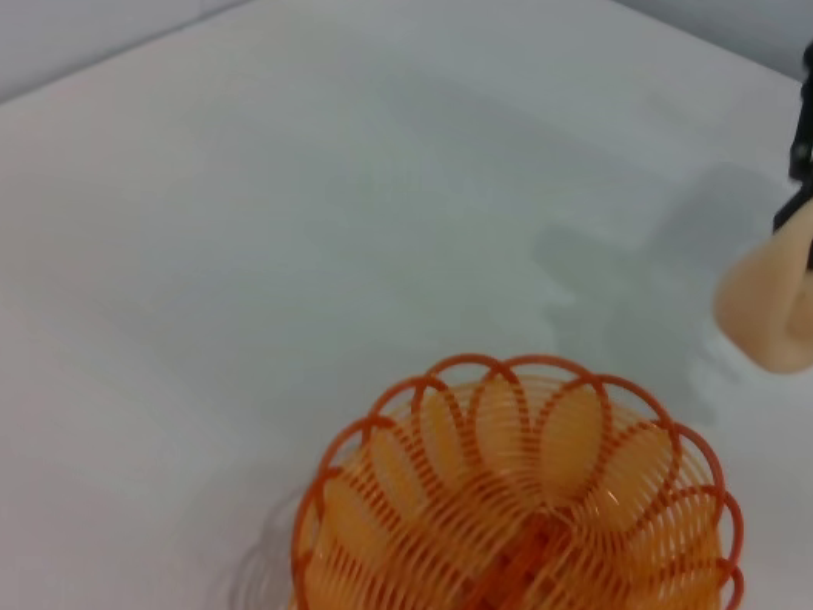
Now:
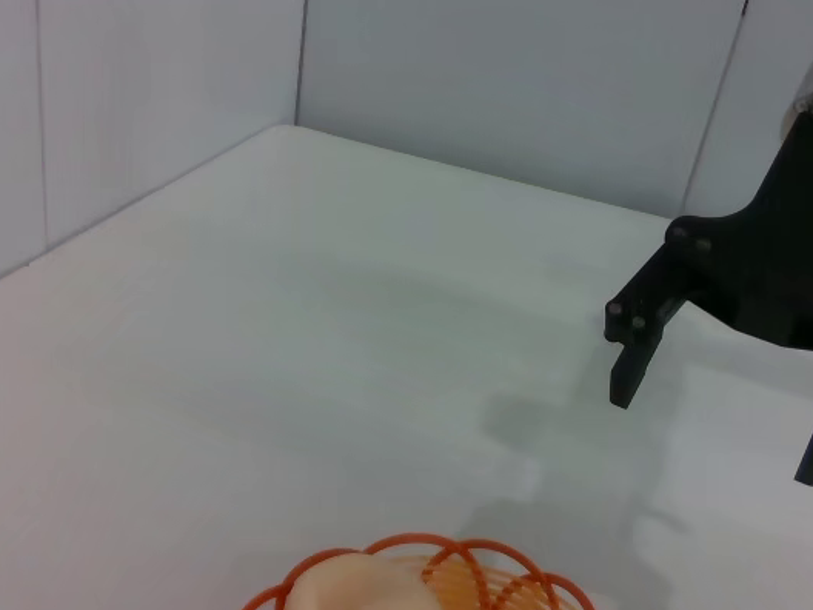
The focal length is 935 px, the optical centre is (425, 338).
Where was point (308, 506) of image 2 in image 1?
[434, 316]
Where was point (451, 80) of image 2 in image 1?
out of view
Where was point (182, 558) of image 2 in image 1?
[312, 339]
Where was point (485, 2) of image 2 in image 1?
out of view
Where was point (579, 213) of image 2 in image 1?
[736, 81]
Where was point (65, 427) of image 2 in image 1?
[210, 194]
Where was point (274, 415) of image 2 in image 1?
[409, 224]
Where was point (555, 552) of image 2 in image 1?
[666, 409]
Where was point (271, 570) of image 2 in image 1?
[394, 368]
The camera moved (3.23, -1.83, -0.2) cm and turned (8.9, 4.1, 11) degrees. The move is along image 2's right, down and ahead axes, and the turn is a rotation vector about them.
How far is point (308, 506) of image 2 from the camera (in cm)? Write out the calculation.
Match in image 1: (434, 316)
Lens distortion: small
Without the rotation = (434, 316) rotated by (-8.9, -4.1, -11) degrees = (377, 466)
Disparity in x = 377 - 308 = 69 px
Pixels from centre = 377 - 425 = -48 px
Depth = (focal length · move right - pixels from centre · move ahead) / disparity = (935 · 3.23 - (-48) · (-0.2)) / 69 = (3020.05 - 9.6) / 69 = 3010.45 / 69 = 43.6 cm
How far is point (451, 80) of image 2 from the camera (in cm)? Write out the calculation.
Match in image 1: out of view, so can't triangulate
Estimated depth ≈ 91.1 cm
